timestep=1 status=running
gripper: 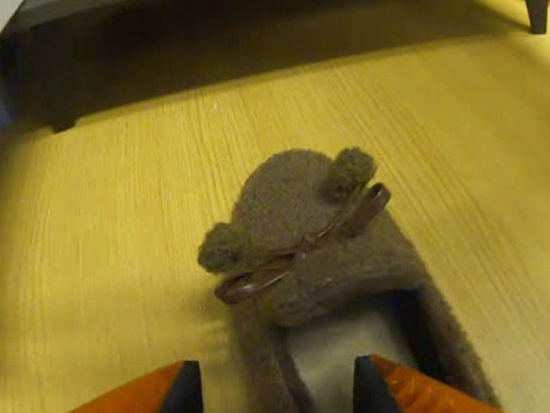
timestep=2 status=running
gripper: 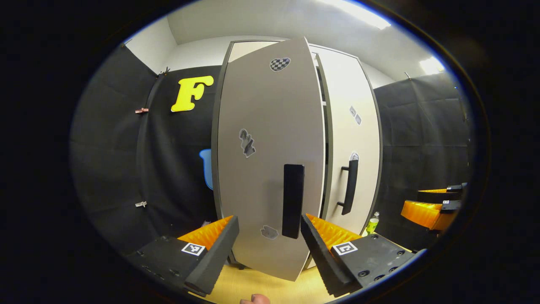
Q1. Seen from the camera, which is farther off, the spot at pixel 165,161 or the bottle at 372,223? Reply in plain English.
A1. Of the spot at pixel 165,161 and the bottle at 372,223, the camera is farther from the spot at pixel 165,161.

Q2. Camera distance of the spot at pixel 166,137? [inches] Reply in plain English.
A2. The spot at pixel 166,137 sits 27.6 inches from the camera.

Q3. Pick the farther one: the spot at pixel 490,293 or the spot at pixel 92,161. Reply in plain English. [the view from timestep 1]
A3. Of the spot at pixel 490,293 and the spot at pixel 92,161, the one farther from the camera is the spot at pixel 92,161.

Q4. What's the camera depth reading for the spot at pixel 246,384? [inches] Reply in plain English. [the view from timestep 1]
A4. Relative to the camera, the spot at pixel 246,384 sits at a depth of 7.9 inches.

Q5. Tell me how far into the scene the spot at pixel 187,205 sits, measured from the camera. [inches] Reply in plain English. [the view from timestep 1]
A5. Measured from the camera, the spot at pixel 187,205 is 10.8 inches away.

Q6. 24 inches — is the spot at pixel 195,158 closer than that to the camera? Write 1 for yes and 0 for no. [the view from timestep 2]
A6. 0

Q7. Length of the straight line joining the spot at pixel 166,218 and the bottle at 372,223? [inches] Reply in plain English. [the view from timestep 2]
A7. Going straight from the spot at pixel 166,218 to the bottle at 372,223 covers 53.6 inches.

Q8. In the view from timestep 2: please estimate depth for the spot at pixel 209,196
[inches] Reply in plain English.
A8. From the look of it, the spot at pixel 209,196 is 32.1 inches from the camera.

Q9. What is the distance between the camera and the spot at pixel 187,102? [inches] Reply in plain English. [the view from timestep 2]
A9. The spot at pixel 187,102 sits 30.1 inches from the camera.

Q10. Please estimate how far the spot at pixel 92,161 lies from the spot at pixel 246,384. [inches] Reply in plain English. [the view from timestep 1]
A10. The distance separating the spot at pixel 92,161 and the spot at pixel 246,384 is roughly 8.5 inches.

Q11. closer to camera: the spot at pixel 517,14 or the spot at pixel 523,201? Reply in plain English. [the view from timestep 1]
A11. Of the spot at pixel 517,14 and the spot at pixel 523,201, the lower depth value goes to the spot at pixel 523,201.

